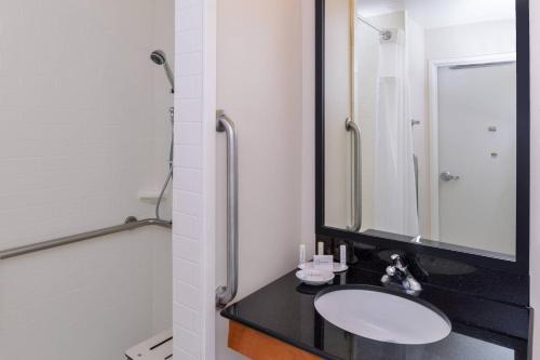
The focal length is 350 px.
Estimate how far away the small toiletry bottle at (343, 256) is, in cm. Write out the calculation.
Endpoints: (342, 244), (343, 264)
Actual size ≈ 7.9 cm
Size in pixels = √((343 − 342)² + (264 − 244)²) = 20 px
Distance from the camera = focal length × actual size ÷ size in pixels = 350 × 7.9 ÷ 20 = 138.2 cm
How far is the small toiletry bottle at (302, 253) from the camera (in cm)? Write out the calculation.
Endpoints: (302, 243), (302, 263)
Actual size ≈ 7.6 cm
Size in pixels = 263 − 243 = 20 px
Distance from the camera = focal length × actual size ÷ size in pixels = 350 × 7.6 ÷ 20 = 133.0 cm
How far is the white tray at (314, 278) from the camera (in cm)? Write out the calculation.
Endpoints: (295, 274), (334, 277)
Actual size ≈ 13.8 cm
Size in pixels = √((334 − 295)² + (277 − 274)²) = 39 px
Distance from the camera = focal length × actual size ÷ size in pixels = 350 × 13.8 ÷ 39 = 123.8 cm
